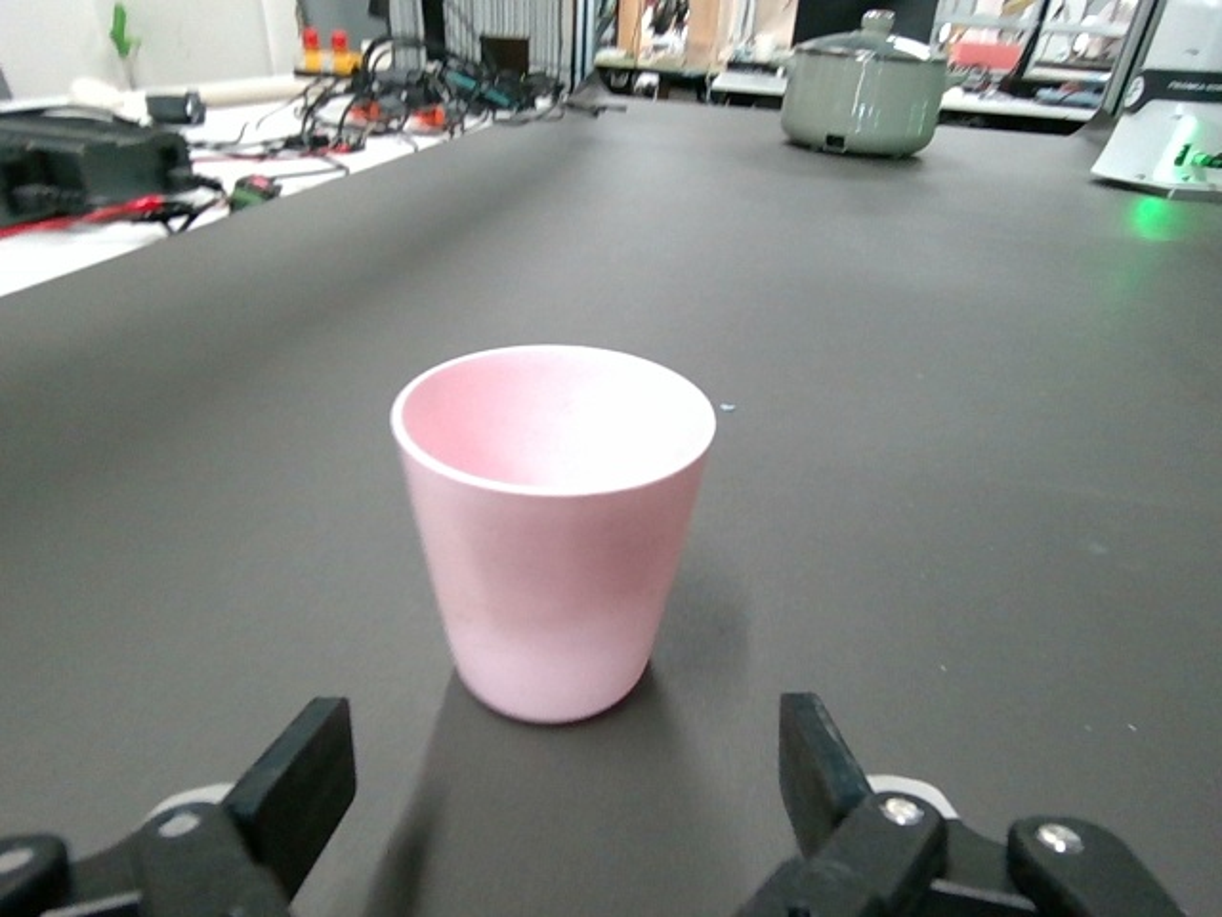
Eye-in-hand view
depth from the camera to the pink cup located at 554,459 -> 21.6 cm.
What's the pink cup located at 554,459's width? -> 6.6 cm.
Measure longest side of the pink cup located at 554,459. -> 10.0 cm.
